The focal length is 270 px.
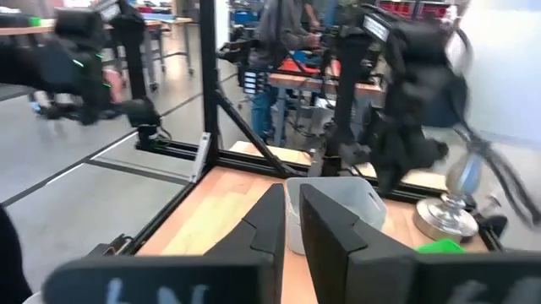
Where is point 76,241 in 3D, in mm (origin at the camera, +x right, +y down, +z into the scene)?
(-1191, 567, 1652)

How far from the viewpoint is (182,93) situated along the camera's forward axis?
4271 mm

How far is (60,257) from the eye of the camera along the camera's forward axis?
154.3cm

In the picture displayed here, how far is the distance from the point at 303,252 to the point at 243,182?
295mm

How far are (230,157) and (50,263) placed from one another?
143.2 centimetres

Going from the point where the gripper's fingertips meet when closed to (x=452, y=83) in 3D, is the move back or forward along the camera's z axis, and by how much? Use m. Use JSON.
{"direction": "forward", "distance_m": 0.249}

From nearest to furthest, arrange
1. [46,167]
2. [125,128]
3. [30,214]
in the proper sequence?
[30,214] < [46,167] < [125,128]

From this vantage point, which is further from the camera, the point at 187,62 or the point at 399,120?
the point at 187,62

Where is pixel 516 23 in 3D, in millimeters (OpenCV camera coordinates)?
(369, -190, 401)

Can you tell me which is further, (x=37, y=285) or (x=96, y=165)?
(x=96, y=165)

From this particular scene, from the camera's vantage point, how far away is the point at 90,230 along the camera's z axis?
68.80 inches

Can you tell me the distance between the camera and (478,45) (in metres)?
0.441

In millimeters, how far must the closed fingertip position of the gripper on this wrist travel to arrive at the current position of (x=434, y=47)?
388

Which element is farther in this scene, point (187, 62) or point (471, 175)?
point (187, 62)

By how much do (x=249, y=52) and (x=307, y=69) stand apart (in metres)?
0.464

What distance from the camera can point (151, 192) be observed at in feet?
6.979

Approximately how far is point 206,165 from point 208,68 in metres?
0.283

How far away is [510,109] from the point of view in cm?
41.9

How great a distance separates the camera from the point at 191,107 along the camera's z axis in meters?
3.835

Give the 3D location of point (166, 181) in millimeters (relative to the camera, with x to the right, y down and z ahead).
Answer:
(-867, 267, 2266)

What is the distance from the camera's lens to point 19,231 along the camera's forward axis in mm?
1701

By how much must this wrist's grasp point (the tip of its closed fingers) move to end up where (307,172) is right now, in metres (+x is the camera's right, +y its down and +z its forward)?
(0.101, 0.048, 0.694)

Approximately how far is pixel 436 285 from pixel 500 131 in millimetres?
528

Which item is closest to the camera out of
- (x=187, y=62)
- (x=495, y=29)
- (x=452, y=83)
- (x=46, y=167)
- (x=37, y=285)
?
(x=452, y=83)

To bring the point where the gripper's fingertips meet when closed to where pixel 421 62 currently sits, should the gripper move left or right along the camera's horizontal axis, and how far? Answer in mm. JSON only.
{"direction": "right", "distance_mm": 211}

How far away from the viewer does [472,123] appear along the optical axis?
0.449m

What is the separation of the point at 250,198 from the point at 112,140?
8.942 ft
